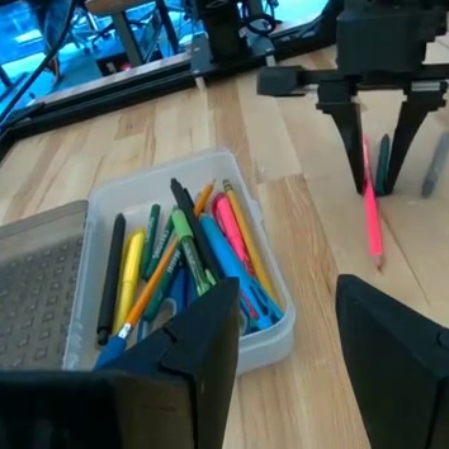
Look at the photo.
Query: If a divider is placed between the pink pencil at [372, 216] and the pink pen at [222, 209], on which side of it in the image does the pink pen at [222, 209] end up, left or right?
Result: Left
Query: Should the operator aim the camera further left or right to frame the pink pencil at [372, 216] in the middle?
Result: Right
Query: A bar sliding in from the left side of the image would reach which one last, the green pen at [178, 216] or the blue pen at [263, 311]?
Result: The blue pen
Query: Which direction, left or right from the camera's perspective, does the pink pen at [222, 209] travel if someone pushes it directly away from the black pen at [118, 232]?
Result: Right
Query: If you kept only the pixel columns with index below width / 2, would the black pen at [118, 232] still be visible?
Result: Yes
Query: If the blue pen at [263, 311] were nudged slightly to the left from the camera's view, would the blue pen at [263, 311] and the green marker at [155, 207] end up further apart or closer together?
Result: Closer together
